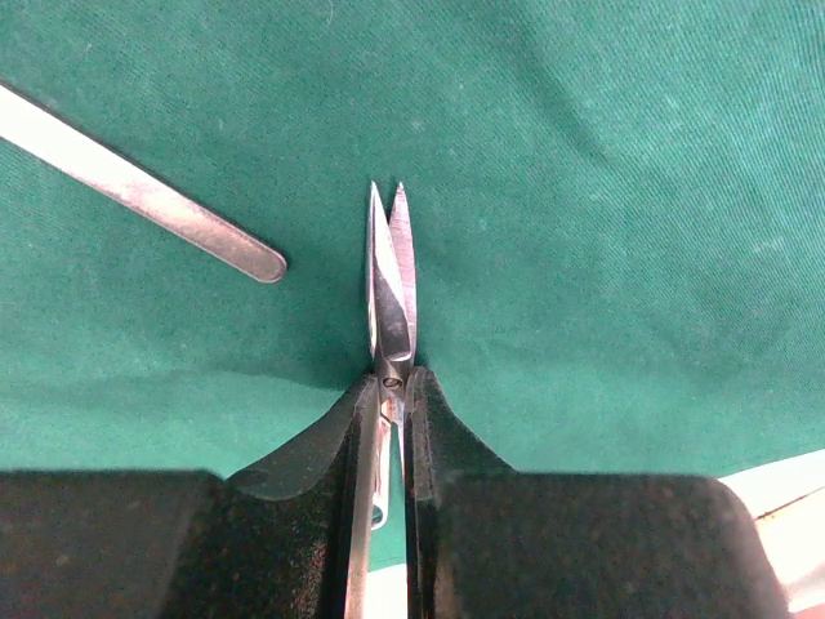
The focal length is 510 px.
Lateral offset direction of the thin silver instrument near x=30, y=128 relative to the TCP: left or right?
Left.
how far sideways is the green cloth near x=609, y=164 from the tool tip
Right 4.8 cm.
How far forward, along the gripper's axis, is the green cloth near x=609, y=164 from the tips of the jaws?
About 1.2 cm.
